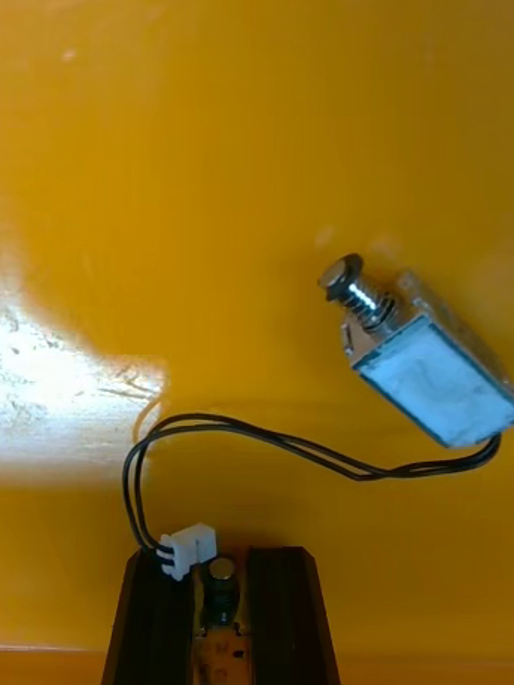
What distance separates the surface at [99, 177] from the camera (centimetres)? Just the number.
6.4
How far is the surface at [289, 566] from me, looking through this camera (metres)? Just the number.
0.098
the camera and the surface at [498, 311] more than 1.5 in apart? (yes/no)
yes
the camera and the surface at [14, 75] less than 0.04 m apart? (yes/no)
no
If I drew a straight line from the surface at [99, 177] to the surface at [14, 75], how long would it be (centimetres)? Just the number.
1.4
